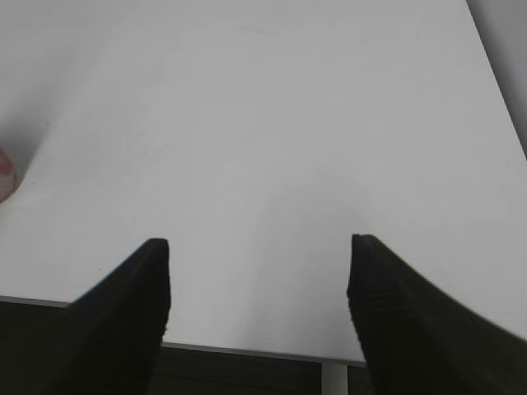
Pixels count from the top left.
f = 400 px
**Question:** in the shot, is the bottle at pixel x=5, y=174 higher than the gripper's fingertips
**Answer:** yes

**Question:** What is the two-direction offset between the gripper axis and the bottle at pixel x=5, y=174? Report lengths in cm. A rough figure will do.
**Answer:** left: 25 cm, down: 8 cm

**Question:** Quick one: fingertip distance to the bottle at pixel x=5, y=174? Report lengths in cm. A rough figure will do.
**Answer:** 38 cm

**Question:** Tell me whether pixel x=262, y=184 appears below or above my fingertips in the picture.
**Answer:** above

